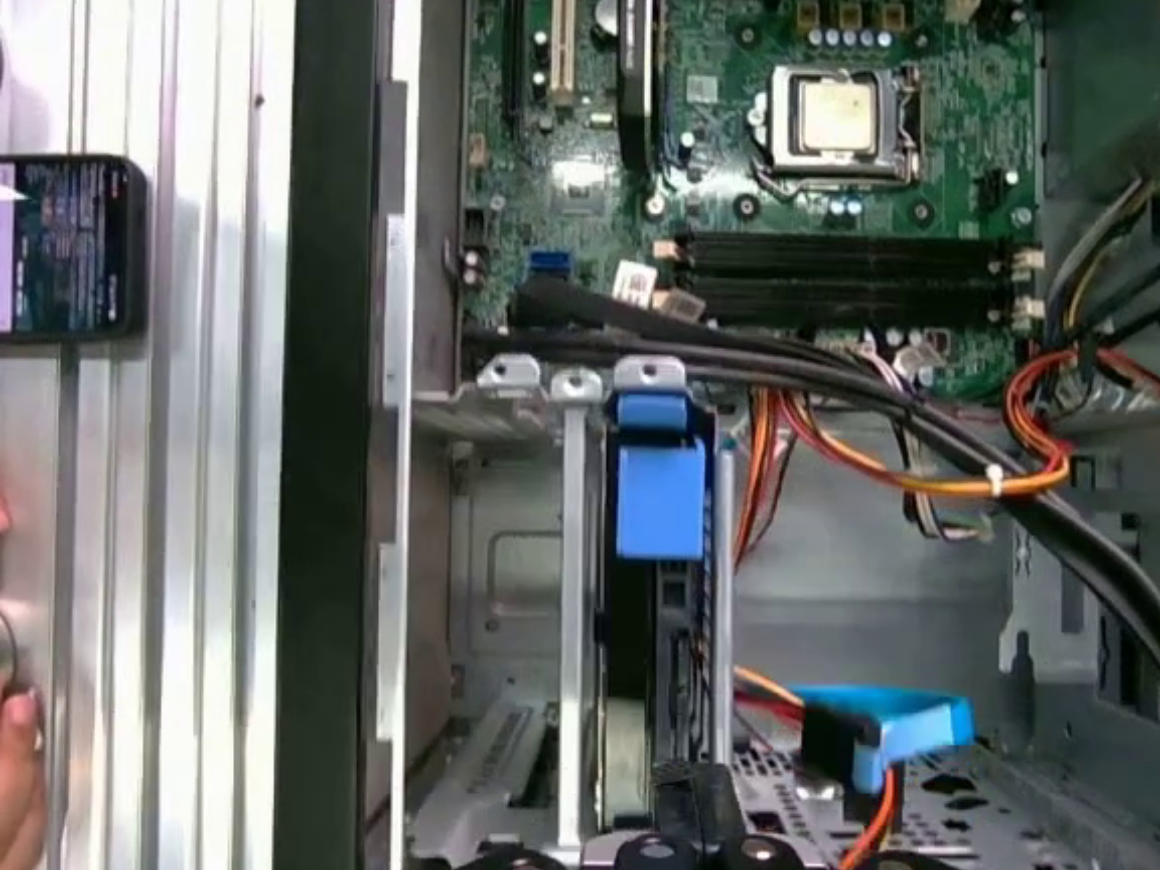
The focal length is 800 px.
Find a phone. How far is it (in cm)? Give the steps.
Location: (73, 210)
Opposite edges: (73, 156), (73, 341)
Apparent size = 341 - 156 = 185 px
True size ≈ 7.9 cm
Depth = focal length · true size / apparent size = 800 · 7.9 / 185 = 34.2 cm
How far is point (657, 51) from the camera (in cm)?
26.7
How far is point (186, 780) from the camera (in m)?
0.345
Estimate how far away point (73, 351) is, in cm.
34.7
